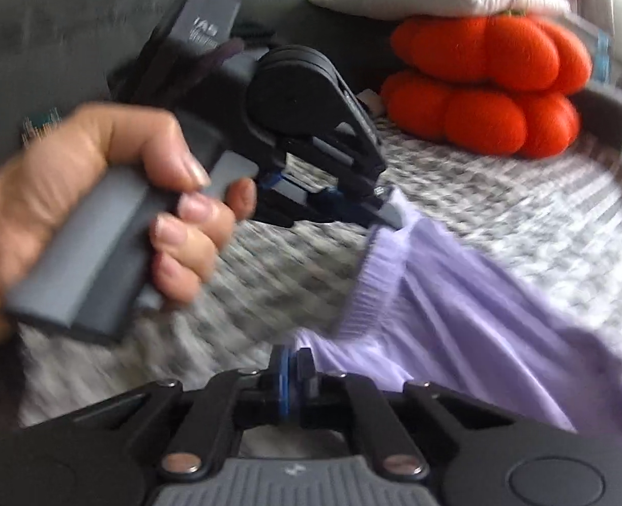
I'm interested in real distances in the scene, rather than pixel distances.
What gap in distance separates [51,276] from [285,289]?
0.199 m

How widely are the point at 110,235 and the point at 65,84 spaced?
0.544 m

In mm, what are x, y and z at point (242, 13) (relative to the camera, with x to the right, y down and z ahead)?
(-125, -461, 615)

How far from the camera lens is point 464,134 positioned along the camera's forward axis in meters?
0.514

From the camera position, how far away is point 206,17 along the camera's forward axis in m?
0.145

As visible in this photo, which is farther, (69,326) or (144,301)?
(144,301)

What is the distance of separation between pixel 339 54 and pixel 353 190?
574mm

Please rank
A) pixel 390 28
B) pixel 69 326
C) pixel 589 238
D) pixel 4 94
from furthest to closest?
pixel 390 28
pixel 4 94
pixel 589 238
pixel 69 326

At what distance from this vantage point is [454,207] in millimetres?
391

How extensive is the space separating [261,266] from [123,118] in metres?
0.206

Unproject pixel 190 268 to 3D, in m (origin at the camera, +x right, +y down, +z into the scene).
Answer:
(-0.045, 0.006, 0.138)

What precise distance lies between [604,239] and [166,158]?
1.278 ft

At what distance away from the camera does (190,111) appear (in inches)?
6.12

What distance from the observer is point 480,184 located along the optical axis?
42.6 cm

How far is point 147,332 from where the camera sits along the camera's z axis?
23.9 cm

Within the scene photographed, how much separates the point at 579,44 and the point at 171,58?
0.648 meters

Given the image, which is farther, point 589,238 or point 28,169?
point 589,238

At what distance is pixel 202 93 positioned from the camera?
0.494 ft

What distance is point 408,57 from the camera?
56.9 cm

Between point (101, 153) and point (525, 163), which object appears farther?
point (525, 163)

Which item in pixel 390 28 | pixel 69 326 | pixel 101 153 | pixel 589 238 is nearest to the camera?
pixel 69 326

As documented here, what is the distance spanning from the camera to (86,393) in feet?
0.677

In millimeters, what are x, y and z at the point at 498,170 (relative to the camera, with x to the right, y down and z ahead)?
(265, -117, 481)
